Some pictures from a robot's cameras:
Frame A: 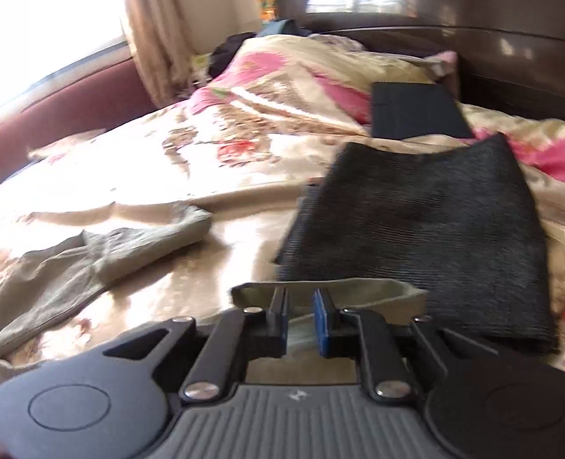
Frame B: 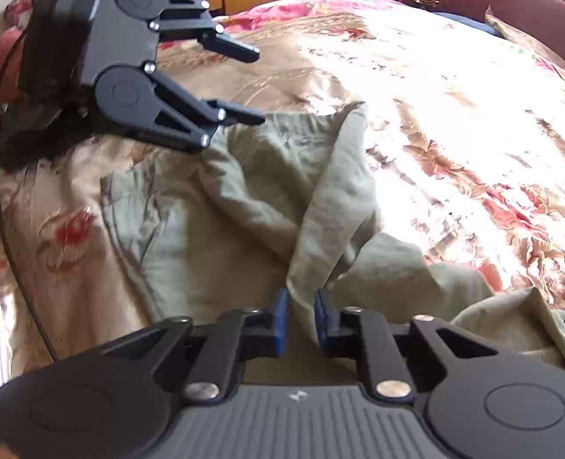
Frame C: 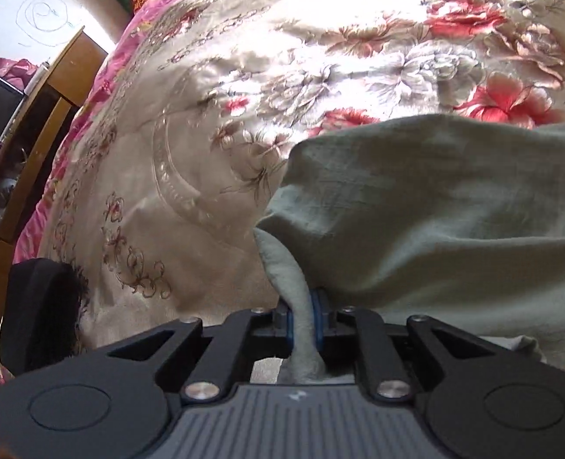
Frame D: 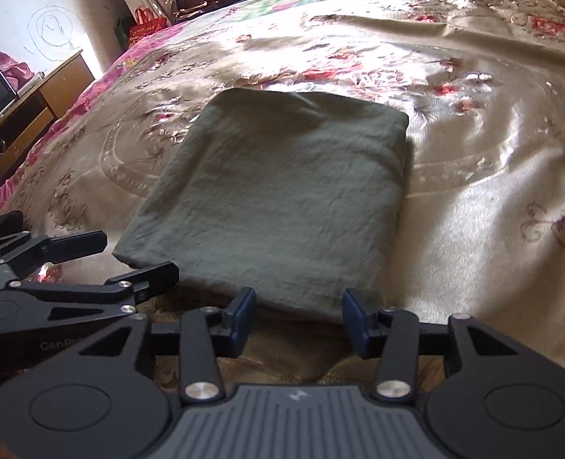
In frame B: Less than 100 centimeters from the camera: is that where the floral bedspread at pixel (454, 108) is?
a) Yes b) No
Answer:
a) Yes
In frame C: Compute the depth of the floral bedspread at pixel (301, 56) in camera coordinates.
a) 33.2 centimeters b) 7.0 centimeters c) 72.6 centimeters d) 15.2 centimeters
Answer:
a) 33.2 centimeters
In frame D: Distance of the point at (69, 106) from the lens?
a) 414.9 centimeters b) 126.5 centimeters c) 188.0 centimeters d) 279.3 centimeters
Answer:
b) 126.5 centimeters
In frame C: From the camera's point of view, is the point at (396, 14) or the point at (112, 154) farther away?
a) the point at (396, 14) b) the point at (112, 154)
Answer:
b) the point at (112, 154)
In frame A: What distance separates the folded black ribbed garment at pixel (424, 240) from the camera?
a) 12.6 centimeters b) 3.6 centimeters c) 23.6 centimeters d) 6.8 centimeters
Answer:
c) 23.6 centimeters
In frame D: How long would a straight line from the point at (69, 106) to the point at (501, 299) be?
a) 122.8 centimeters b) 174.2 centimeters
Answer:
b) 174.2 centimeters
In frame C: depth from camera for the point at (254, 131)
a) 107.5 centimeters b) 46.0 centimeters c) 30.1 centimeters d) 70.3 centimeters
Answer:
c) 30.1 centimeters
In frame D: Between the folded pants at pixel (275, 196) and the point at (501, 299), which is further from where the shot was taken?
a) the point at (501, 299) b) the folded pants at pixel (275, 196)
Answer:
b) the folded pants at pixel (275, 196)
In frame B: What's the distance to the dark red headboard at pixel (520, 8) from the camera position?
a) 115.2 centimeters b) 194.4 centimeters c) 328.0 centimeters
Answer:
a) 115.2 centimeters
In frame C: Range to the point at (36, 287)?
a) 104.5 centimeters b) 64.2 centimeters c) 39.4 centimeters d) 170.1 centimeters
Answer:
c) 39.4 centimeters
